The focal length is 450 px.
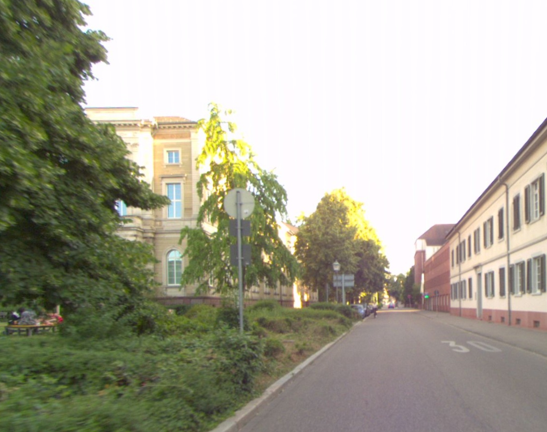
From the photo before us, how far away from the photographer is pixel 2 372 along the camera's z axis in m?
6.17

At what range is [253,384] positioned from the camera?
7.66m

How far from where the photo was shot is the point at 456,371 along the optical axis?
9197 millimetres

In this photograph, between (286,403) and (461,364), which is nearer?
(286,403)

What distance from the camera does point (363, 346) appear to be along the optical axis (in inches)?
624

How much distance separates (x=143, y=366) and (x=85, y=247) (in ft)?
13.1

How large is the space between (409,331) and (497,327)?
16.6 ft

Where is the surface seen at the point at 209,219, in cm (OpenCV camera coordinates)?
(-566, 60, 4748)

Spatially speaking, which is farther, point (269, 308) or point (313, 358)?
point (269, 308)

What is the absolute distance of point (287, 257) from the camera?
3718 cm

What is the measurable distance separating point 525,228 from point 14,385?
20399mm

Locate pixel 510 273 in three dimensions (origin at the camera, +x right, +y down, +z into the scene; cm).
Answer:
(1255, 273, 2152)

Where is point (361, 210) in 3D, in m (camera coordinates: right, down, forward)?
(14.08, -1.00, 70.41)

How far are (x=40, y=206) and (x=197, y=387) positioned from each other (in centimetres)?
459

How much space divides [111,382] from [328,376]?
201 inches

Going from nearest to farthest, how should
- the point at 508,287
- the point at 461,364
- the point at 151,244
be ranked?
the point at 461,364 < the point at 508,287 < the point at 151,244

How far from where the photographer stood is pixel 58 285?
868 cm

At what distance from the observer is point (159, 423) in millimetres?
4571

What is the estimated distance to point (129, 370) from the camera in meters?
6.42

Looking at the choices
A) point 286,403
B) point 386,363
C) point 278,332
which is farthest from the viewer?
point 278,332

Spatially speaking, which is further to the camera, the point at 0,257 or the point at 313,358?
the point at 313,358

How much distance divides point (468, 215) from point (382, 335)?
55.6 ft

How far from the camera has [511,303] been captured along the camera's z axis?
70.5 feet
